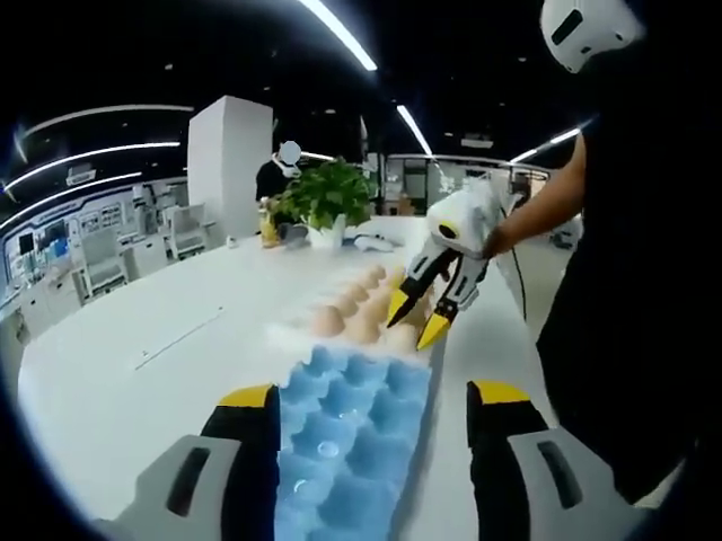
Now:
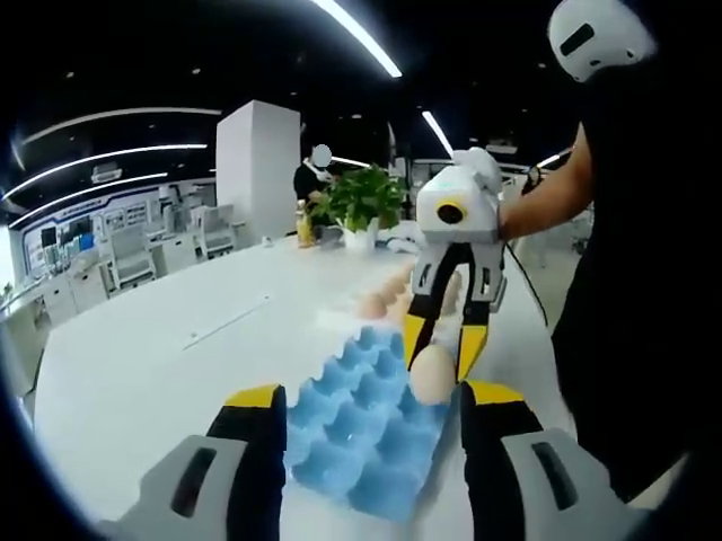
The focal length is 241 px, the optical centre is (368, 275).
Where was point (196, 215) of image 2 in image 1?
[167, 216]
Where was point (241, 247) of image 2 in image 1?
[212, 247]
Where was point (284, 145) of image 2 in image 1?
[256, 142]
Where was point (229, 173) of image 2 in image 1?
[200, 171]
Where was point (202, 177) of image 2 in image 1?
[175, 176]
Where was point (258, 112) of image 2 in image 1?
[231, 107]
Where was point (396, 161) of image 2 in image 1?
[368, 156]
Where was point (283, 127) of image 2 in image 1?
[255, 123]
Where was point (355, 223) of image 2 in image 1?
[320, 221]
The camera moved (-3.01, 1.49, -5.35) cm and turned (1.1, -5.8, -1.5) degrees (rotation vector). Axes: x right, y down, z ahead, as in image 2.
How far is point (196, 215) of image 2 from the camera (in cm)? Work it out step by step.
In image 1: (167, 216)
Lens distortion: too large to triangulate
Estimated depth ≈ 217.6 cm
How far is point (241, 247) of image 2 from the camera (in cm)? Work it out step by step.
In image 1: (212, 247)
Lens distortion: too large to triangulate
Estimated depth ≈ 274.4 cm
